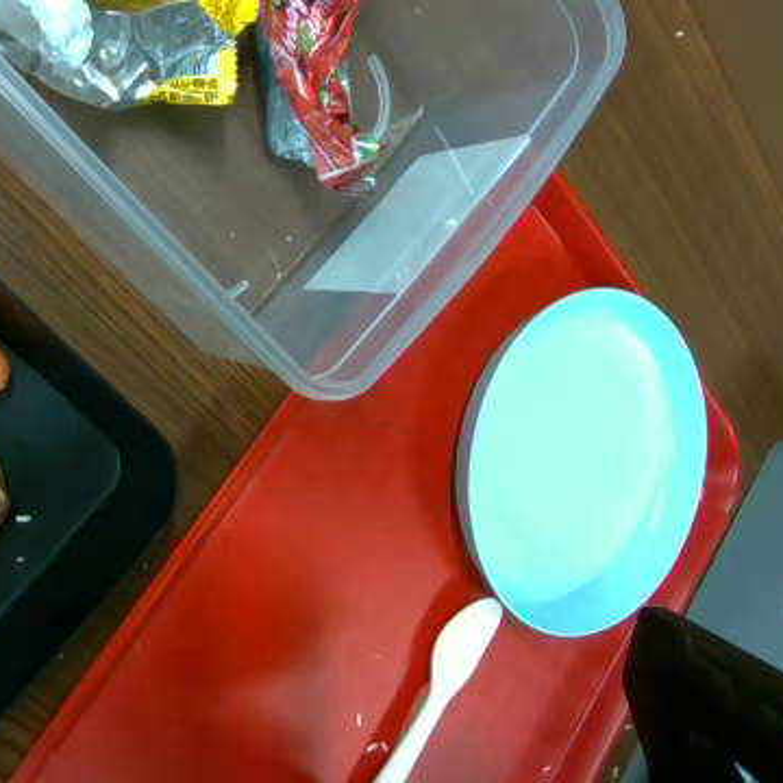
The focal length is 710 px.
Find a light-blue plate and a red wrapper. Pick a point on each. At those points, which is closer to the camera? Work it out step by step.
Light-blue plate: at (581, 444), depth ≈ 39.3 cm
Red wrapper: at (344, 162), depth ≈ 27.7 cm
Comparison: 27.7 < 39.3
Answer: red wrapper
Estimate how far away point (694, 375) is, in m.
0.40
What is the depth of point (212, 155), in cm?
28.4
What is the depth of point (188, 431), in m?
0.29
